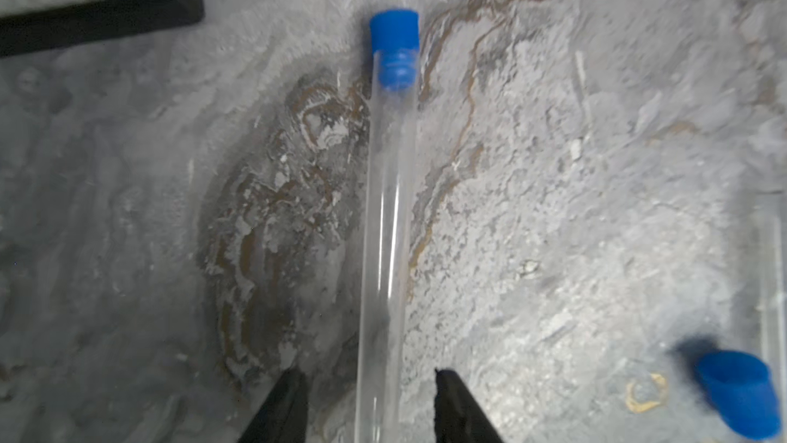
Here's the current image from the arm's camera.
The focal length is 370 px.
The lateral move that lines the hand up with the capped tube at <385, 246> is 0.4 cm right.
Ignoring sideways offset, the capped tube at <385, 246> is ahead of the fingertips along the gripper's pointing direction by 4.0 cm.
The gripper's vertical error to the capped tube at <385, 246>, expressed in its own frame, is 1.5 cm up.
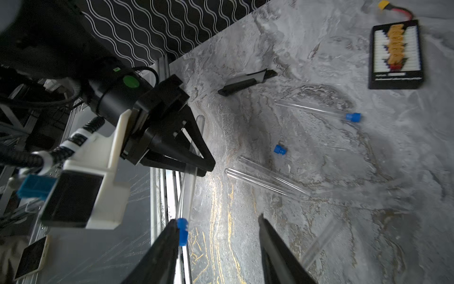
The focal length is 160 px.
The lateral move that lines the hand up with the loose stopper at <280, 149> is 11.5 cm right.
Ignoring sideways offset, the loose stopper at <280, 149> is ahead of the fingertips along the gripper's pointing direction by 20.9 cm.
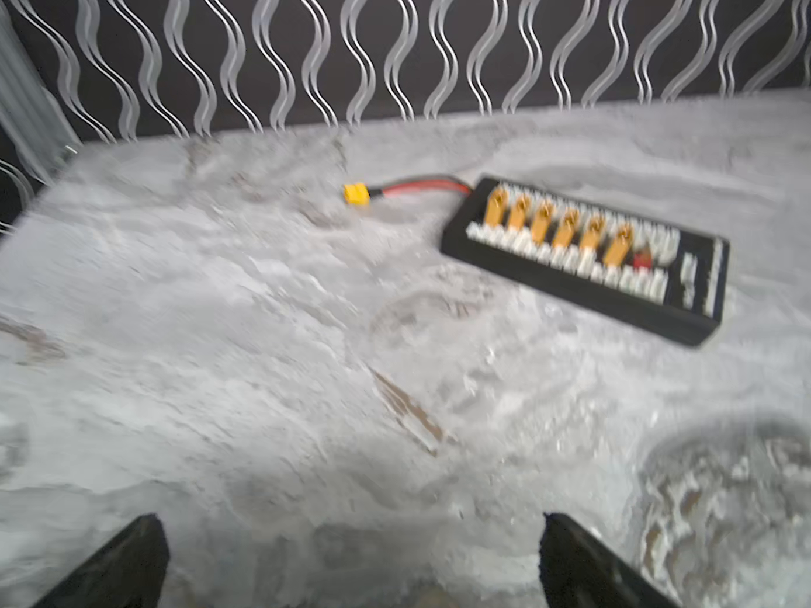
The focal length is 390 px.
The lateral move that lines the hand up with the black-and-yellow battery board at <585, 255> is 12.9 cm right.
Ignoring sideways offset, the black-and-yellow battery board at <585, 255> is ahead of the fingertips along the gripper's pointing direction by 15.0 cm.
